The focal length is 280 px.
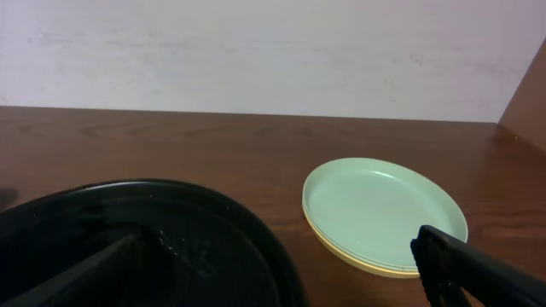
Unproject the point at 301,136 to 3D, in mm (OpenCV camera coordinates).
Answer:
(60, -30, 536)

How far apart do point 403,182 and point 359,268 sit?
0.523ft

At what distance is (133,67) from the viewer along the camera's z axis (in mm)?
544

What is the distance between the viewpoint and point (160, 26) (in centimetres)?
50.7

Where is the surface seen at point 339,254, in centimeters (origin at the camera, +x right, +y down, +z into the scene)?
(7.4, 10.9, 29.4)

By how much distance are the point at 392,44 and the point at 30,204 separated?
62.5cm

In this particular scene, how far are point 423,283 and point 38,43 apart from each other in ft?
2.283

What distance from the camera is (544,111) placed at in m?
0.552

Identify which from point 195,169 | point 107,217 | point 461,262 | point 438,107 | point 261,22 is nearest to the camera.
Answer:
point 461,262

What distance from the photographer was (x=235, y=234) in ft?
1.032

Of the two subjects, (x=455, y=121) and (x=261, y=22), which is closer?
(x=261, y=22)

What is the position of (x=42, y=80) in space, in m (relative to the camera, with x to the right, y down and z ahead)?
(-0.462, -0.145, 0.554)

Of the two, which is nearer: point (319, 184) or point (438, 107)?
point (319, 184)

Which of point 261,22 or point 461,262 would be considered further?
point 261,22

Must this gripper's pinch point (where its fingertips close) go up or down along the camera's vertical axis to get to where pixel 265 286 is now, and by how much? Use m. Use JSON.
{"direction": "down", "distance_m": 0.092}

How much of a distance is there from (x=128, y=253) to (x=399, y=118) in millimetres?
644

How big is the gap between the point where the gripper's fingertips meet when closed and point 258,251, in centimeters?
21.2

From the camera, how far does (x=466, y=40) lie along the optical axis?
545mm

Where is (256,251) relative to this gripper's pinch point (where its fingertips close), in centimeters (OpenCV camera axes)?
(-1.5, 7.2, 20.0)

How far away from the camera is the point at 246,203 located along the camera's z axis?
0.365 metres

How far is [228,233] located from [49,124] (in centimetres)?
45.1

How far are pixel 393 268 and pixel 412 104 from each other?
0.442 metres

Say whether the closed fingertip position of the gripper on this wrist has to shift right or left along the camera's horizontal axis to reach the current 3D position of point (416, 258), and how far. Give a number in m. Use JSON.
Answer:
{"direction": "right", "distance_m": 0.051}

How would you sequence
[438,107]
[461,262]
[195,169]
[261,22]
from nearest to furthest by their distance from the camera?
[461,262], [195,169], [261,22], [438,107]

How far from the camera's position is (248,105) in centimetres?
59.2

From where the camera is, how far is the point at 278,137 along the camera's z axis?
528 millimetres

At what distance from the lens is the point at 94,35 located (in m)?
0.511
